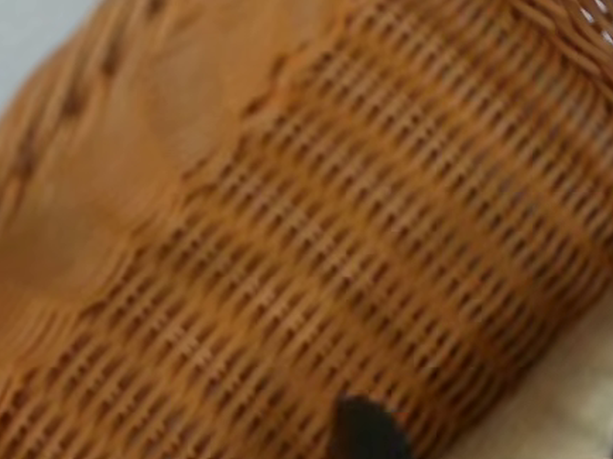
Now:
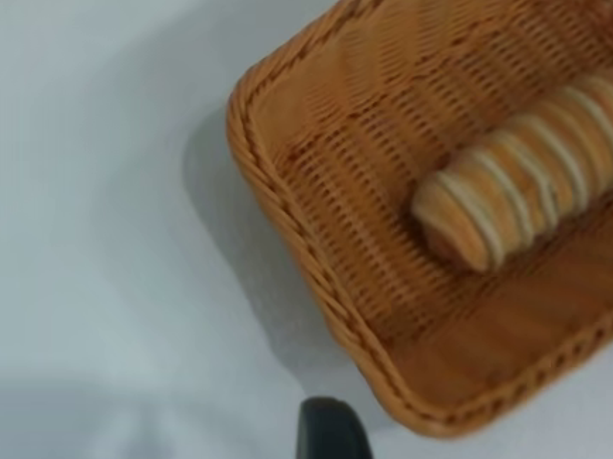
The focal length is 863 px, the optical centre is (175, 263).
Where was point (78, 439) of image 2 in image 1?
out of view
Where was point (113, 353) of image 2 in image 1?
out of view
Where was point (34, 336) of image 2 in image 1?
out of view
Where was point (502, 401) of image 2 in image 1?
out of view
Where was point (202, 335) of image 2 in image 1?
out of view
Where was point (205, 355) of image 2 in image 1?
out of view
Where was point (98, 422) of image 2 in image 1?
out of view
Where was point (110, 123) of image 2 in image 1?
out of view
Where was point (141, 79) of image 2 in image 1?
out of view
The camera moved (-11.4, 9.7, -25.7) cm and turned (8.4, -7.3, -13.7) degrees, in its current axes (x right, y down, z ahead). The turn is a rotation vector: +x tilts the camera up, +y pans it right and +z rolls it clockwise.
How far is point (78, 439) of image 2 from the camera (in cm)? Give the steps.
In image 1: out of view, so can't triangulate
Depth ≈ 43.3 cm
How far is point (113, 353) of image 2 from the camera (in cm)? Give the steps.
In image 1: out of view, so can't triangulate
Depth ≈ 44.3 cm
